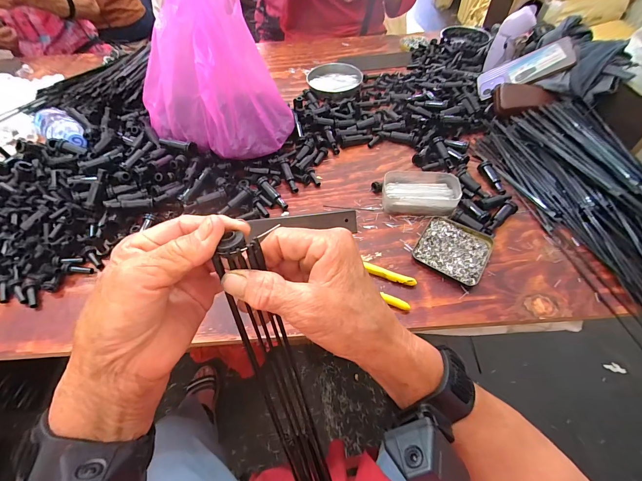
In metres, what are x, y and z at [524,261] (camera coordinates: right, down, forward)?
(0.288, 0.030, 0.436)

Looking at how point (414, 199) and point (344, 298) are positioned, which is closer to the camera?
point (344, 298)

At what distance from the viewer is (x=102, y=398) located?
0.596 feet

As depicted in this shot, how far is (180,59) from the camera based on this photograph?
1.483ft

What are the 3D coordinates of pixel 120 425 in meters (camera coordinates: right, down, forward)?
(-0.122, 0.112, 0.188)

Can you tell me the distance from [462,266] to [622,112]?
366mm

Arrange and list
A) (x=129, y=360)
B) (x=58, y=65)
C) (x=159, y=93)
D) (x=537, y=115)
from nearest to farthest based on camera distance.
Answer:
(x=129, y=360) → (x=159, y=93) → (x=537, y=115) → (x=58, y=65)

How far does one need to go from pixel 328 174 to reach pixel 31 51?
4.032ft

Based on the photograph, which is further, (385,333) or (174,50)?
(174,50)

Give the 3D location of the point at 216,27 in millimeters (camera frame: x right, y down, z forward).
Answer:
(-146, -297, 430)

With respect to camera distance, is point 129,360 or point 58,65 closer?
point 129,360

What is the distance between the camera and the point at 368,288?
20.1 centimetres

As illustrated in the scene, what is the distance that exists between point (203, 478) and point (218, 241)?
1.612 feet

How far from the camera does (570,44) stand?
55.9 cm

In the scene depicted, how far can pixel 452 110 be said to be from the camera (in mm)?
600

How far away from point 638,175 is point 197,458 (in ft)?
2.651

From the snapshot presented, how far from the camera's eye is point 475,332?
45.3cm

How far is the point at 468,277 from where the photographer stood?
424mm

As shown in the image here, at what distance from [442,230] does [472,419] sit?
0.295 m

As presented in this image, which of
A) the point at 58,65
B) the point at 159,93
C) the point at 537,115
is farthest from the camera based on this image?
the point at 58,65

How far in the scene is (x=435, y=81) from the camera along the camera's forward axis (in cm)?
69.8

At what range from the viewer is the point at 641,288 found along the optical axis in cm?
39.4

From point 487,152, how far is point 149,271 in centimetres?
59.0
